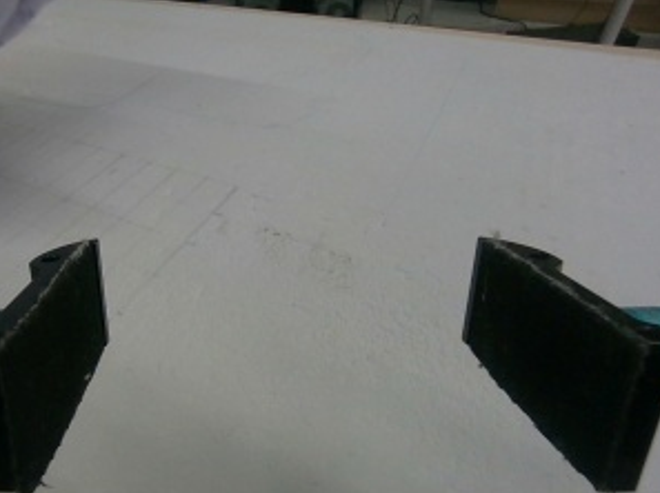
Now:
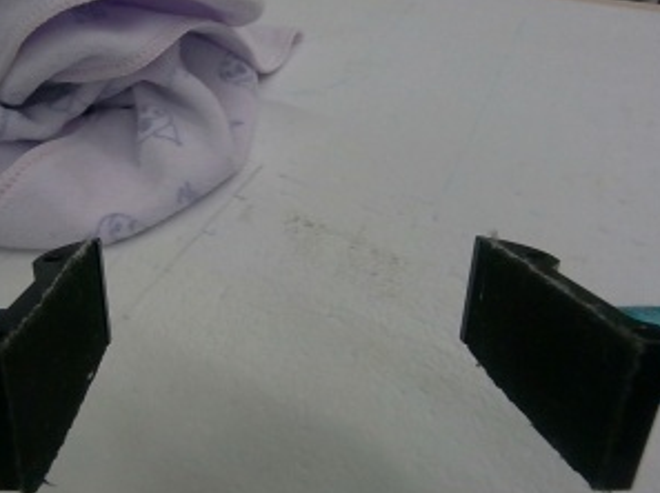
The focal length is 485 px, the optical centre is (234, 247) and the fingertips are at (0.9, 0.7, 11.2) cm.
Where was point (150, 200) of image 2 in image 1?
[138, 216]
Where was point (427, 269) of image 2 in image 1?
[376, 266]
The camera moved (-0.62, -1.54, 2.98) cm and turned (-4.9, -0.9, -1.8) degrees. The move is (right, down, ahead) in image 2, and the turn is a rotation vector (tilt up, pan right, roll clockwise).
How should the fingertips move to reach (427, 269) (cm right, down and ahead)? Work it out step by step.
Same point in image 1: (376, 266)
Lens distortion: small
Without the rotation = (376, 266) rotated by (4.9, 0.9, 1.8) degrees = (384, 229)
Shift in x = 384 - 427 = -43 px
Pixels from centre = 384 - 234 = 150 px
Depth = (focal length * move right - pixels from centre * move ahead) / shift = (485 * (-0.62) - 150 * 2.98) / (-43) = (-300.7 - 447) / (-43) = -747.7 / (-43) = 17.4 cm
Right of the camera = (x - centre x) * depth / focal length = (427 - 234) * 17.4 / 485 = 6.9 cm
Down from the camera = (y - centre y) * depth / focal length = (269 - 247) * 17.4 / 485 = 0.8 cm
Offset = (right, down, depth) - fingertips = (6.9, 0.8, 17.4) - (0.9, 0.7, 11.2) = (6.0, 0.1, 6.2) cm
Is that point where the fingertips would close? no
